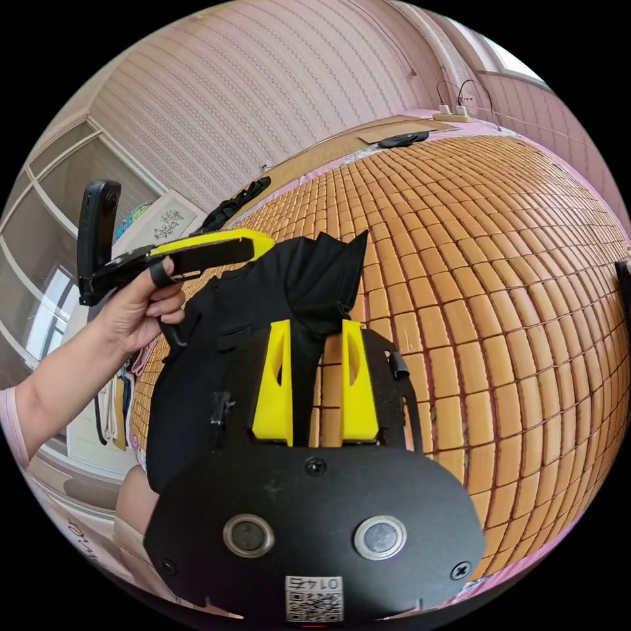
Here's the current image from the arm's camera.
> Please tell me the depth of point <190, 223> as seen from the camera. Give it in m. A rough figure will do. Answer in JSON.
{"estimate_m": 1.44}
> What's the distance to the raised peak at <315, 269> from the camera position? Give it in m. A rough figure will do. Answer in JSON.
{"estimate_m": 0.26}
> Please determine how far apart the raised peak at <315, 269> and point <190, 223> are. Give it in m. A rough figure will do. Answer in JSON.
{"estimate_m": 1.95}
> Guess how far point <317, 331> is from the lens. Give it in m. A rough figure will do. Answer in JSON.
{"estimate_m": 0.21}
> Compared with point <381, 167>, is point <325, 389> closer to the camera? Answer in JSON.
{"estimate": true}
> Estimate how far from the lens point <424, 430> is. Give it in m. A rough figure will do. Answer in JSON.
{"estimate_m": 0.11}
